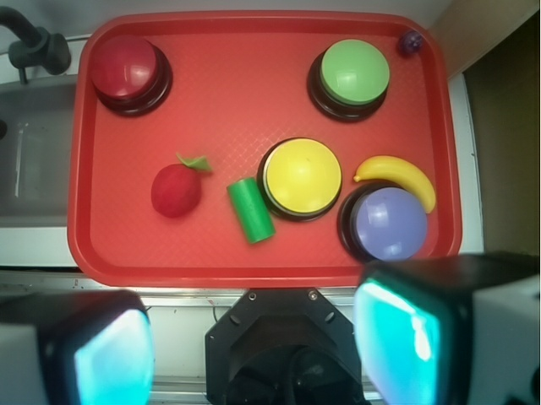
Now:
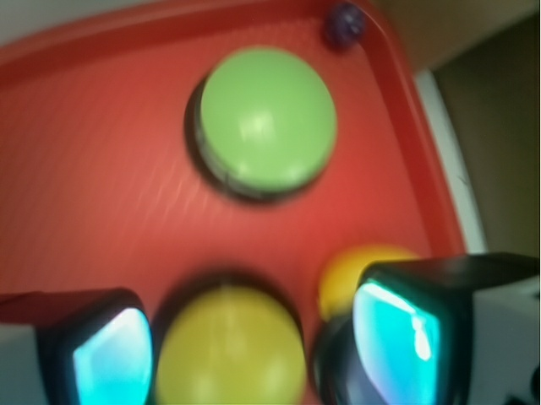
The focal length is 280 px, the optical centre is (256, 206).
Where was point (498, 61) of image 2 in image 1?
[500, 76]
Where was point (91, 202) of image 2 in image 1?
[256, 92]
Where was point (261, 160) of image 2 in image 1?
[345, 87]
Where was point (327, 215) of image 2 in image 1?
[373, 138]
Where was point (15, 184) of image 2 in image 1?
[225, 73]
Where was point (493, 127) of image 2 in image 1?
[494, 118]
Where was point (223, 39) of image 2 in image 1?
[341, 36]
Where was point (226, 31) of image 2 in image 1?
[344, 33]
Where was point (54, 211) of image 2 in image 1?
[238, 90]
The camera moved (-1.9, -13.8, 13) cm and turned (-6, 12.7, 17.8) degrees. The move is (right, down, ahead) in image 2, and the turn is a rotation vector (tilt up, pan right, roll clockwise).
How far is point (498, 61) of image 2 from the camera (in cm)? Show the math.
Match in image 1: (500, 76)
Lens distortion: too large to triangulate
Depth by eye ≈ 16.2 cm
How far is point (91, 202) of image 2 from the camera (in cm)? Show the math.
Match in image 1: (256, 92)
Lens distortion: small
Corrected for the turn = (256, 92) rotated by (6, -12.7, -17.8) degrees = (149, 67)
Parallax in y = 67 − 202 = -135 px
Pixels from centre = 67 − 206 = -139 px
Depth = (focal length × move down − pixels from centre × move ahead) / parallax = (280 × (-13.8) − (-139) × 13) / (-135) = (-3864 − (-1807)) / (-135) = -2057 / (-135) = 15.2 cm
